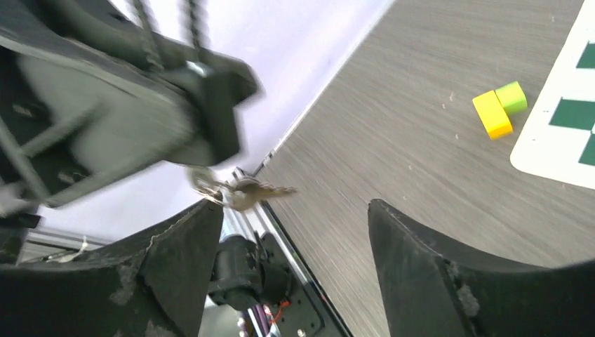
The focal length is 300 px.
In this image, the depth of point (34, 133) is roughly 5 inches.
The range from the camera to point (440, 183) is 16 inches.
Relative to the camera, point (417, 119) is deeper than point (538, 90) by 4 inches.
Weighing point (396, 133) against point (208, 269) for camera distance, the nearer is point (208, 269).
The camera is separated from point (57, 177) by 5 inches.
